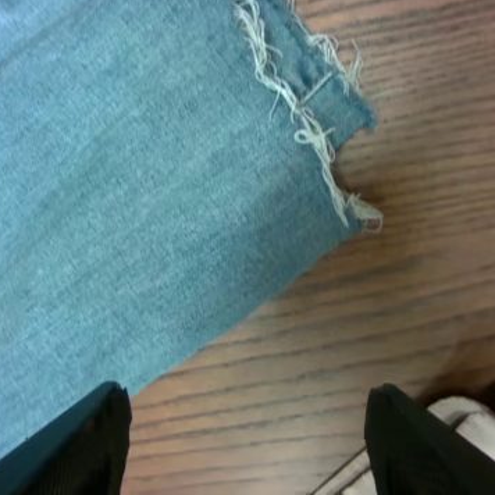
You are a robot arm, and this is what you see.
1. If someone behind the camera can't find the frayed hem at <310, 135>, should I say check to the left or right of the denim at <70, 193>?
right
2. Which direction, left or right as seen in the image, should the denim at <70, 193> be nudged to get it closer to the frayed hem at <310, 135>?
right
